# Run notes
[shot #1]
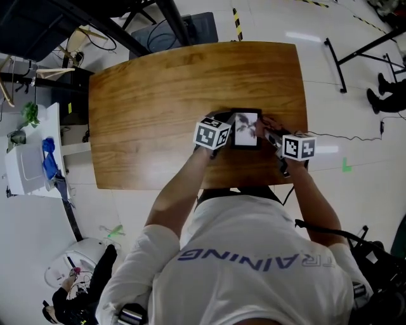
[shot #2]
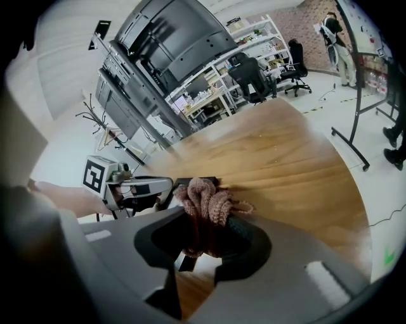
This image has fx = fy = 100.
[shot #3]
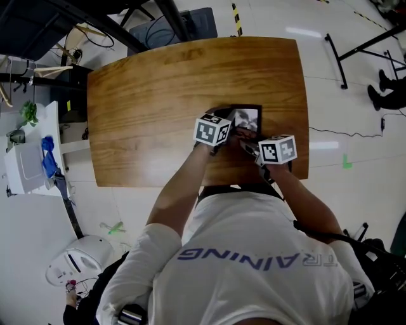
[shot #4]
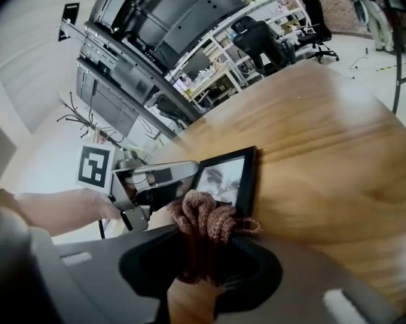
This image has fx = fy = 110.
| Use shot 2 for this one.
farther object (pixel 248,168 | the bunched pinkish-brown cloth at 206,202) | pixel 248,168 |
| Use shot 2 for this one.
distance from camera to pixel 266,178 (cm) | 12.1 |
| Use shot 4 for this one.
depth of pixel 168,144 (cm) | 61.9 |
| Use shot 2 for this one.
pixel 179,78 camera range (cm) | 39.2 |
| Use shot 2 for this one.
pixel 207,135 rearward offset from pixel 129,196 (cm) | 20.4 |
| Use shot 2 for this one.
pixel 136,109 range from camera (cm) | 48.3 |
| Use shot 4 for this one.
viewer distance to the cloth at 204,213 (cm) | 8.8 |
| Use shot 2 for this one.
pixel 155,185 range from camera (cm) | 17.3 |
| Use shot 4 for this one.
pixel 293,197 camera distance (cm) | 8.9 |
